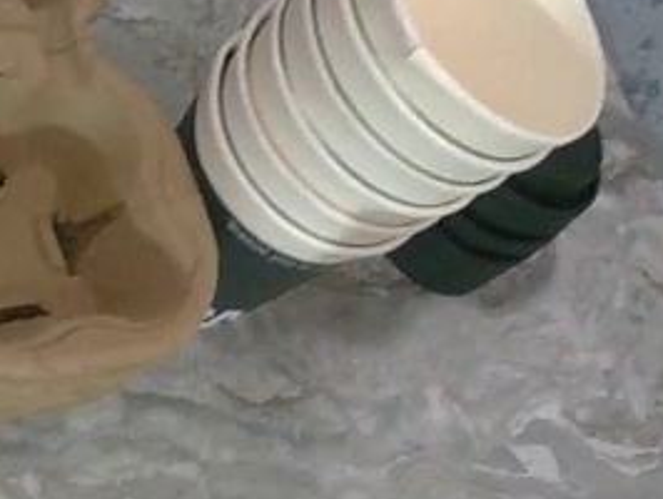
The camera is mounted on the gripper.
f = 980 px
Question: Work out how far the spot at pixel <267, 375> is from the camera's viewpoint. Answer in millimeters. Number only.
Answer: 420

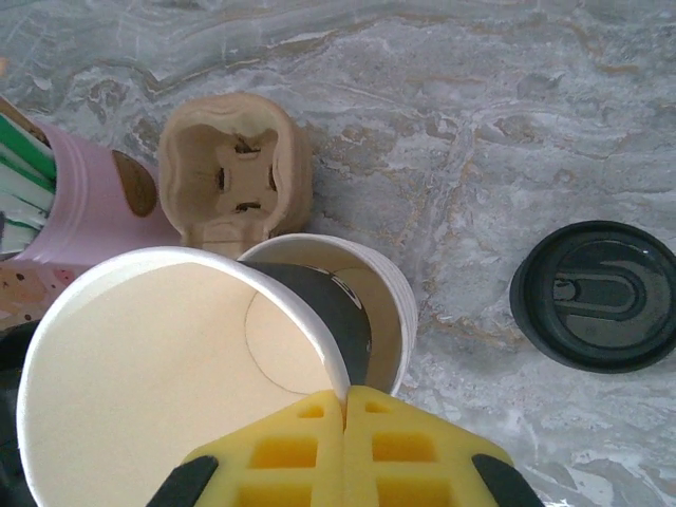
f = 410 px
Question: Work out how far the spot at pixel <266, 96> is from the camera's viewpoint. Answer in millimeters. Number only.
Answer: 396

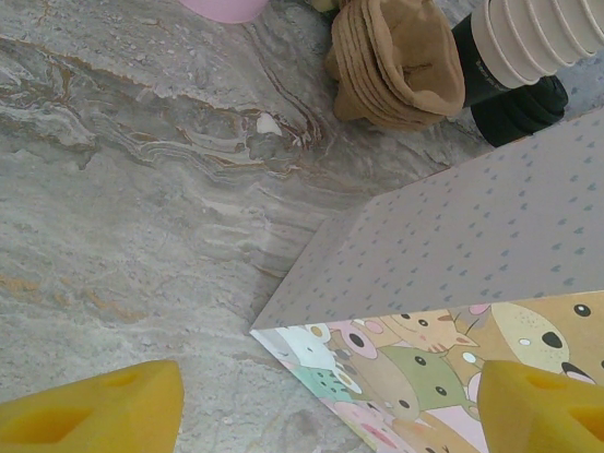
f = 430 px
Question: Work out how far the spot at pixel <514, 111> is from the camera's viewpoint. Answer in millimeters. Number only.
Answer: 475

